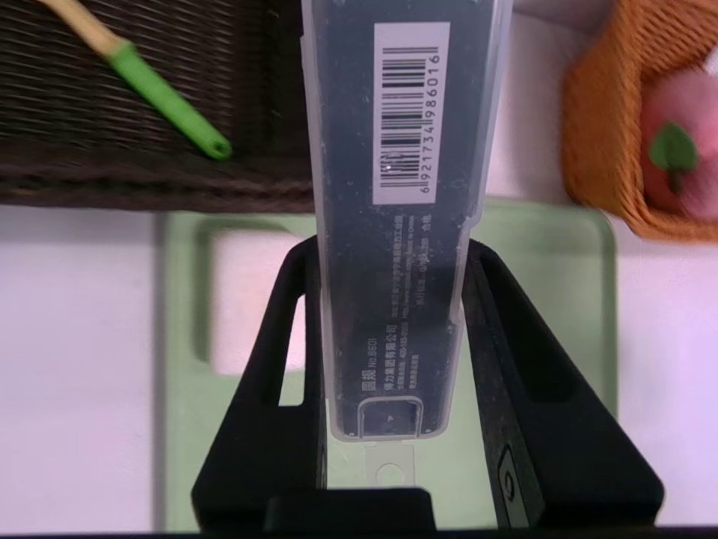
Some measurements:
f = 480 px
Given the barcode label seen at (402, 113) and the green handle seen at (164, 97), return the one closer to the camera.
the barcode label
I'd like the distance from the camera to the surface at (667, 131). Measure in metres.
0.39 m, roughly.
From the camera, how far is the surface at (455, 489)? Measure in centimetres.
Estimated at 38 cm.
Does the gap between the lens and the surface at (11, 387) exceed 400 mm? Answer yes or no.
no
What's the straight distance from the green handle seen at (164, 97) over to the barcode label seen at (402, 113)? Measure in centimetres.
Roughly 23 cm.
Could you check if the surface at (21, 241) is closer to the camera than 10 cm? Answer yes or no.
no
